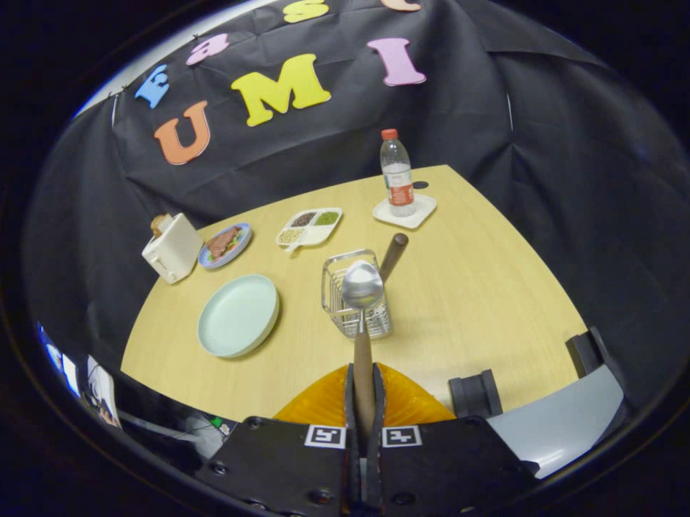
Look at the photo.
the point at (228, 334) distance to camera (millimeters): 392
the point at (555, 197) camera range (millimeters): 581
the point at (537, 349) distance from viewpoint (millimeters): 196
